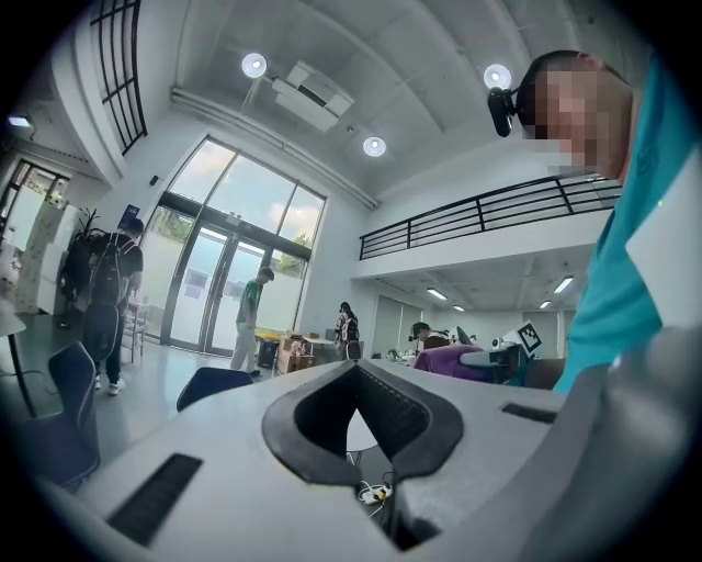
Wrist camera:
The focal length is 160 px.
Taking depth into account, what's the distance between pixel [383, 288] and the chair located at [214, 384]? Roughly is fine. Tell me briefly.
Roughly 502cm in a straight line.

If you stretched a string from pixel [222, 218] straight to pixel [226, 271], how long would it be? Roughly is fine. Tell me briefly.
Looks like 111cm.

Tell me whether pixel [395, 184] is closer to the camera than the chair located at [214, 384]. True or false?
false

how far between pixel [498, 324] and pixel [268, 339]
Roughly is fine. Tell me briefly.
That's roughly 721cm.

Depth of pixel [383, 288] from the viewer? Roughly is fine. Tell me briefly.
That's 533cm.

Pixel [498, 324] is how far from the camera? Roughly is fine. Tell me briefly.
Close to 477cm.

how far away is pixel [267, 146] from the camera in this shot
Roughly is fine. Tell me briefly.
I'd say 314cm.

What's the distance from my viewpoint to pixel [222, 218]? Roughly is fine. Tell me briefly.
Depth: 280cm.

